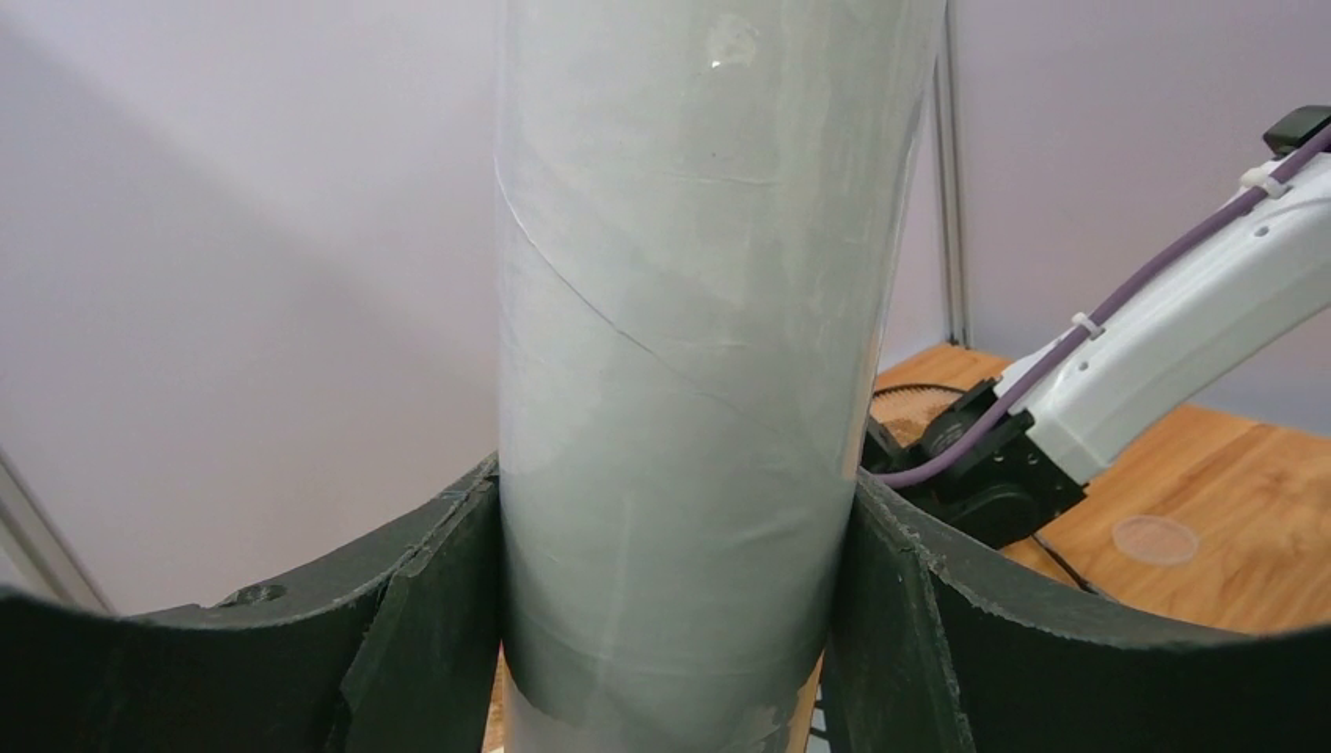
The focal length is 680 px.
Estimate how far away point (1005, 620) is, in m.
0.066
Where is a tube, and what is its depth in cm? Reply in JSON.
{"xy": [708, 118], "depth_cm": 7.6}
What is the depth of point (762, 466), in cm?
9.3
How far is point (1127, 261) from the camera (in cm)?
88.5
